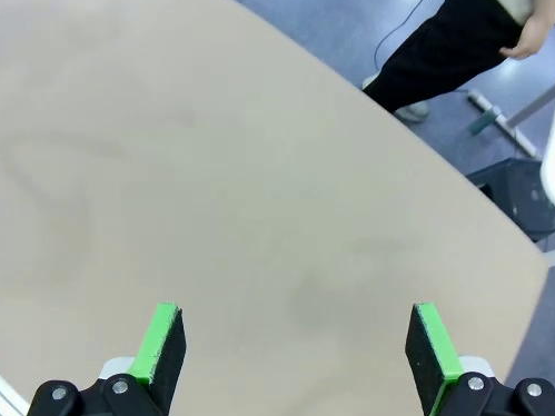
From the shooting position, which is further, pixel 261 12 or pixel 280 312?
pixel 261 12

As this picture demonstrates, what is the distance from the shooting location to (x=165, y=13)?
53.4 centimetres

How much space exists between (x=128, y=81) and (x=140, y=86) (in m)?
0.019

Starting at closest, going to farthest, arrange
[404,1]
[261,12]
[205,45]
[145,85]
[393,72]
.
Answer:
[145,85] → [205,45] → [393,72] → [261,12] → [404,1]

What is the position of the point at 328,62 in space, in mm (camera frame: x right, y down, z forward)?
(226, -644, 1697)

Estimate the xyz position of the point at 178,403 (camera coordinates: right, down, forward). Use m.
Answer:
(-0.109, 0.214, 0.397)

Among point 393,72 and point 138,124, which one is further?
point 393,72

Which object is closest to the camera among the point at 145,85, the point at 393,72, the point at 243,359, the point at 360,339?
the point at 243,359

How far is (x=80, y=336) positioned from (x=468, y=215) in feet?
1.757

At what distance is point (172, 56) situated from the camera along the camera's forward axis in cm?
51.5

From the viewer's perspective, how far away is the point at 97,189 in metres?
0.444

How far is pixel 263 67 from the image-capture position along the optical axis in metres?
0.538

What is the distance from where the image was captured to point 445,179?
55.1 centimetres

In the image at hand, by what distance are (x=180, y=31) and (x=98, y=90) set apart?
14.7 cm

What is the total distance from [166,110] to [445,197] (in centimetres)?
40.0

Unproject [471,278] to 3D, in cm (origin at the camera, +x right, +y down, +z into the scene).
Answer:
(27.1, 9.9, 51.4)

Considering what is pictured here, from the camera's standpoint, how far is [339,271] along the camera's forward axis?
47.7 cm

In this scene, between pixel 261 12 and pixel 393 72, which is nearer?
pixel 393 72

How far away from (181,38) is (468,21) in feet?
2.297

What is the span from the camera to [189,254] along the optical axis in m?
0.447

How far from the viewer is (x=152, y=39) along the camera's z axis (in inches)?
20.35

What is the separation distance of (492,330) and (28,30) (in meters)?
0.813

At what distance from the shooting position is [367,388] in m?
0.442
